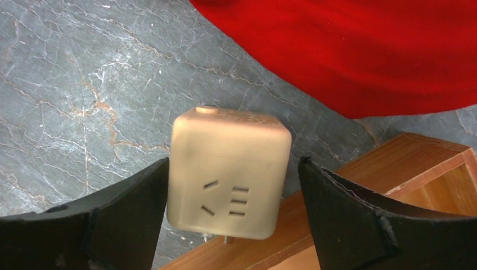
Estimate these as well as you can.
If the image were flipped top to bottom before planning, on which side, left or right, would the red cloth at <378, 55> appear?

right

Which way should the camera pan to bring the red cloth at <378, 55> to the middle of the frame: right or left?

right

